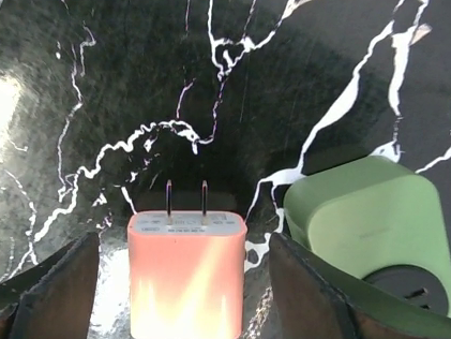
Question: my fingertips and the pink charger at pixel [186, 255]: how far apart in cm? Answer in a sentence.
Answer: The fingertips are 0.8 cm from the pink charger at pixel [186, 255].

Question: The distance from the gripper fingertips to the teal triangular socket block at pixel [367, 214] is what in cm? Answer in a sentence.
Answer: The gap is 6.3 cm.

